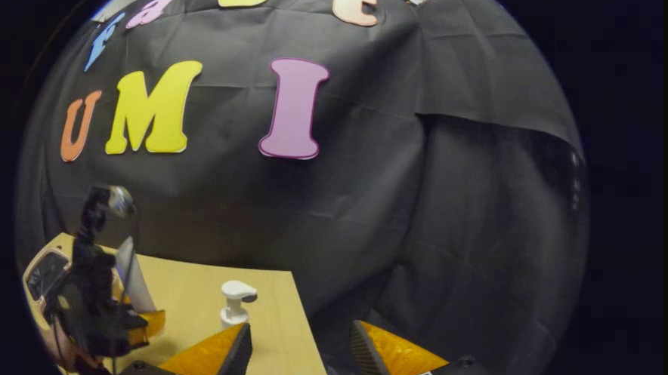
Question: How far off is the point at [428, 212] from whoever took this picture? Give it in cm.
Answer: 81 centimeters

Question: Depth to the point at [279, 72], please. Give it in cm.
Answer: 66 centimeters

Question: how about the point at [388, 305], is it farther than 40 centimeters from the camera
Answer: yes

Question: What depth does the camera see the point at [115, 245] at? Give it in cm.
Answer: 57 centimeters

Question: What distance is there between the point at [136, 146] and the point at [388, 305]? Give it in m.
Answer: 1.10 meters

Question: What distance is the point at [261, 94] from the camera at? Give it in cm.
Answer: 66 centimeters

